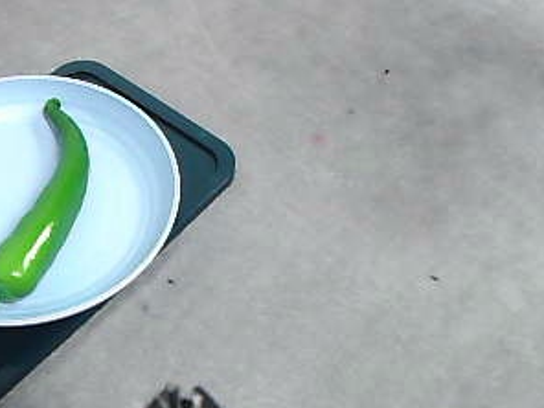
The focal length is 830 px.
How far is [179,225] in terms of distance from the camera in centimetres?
54.3

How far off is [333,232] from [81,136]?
0.183 metres

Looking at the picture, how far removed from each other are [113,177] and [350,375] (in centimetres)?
20.7

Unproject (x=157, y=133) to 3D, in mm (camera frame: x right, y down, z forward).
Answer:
(-78, -49, 568)

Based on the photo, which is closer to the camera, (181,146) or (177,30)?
(181,146)

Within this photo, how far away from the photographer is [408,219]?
57.0 centimetres

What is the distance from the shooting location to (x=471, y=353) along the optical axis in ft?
1.670

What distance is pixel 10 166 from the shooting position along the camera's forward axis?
56.2 centimetres

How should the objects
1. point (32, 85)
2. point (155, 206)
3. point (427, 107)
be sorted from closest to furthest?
1. point (155, 206)
2. point (32, 85)
3. point (427, 107)

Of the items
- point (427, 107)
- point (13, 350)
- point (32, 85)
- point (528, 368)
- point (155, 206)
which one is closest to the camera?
point (13, 350)

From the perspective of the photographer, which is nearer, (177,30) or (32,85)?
(32,85)

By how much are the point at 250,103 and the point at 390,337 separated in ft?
0.694

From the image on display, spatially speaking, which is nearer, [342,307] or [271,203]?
[342,307]

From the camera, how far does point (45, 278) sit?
0.508 m

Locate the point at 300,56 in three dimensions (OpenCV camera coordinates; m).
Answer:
(0.021, -0.115, 0.661)

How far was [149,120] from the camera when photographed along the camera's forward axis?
0.573m

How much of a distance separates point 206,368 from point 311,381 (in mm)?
61

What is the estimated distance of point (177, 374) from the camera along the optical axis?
48.0 cm

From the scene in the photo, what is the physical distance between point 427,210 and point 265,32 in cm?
20.4

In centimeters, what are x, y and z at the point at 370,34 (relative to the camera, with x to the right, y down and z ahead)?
(7.7, -13.4, 68.3)

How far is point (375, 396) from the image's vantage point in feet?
1.589

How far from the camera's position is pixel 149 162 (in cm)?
56.5

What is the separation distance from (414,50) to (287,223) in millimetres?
202
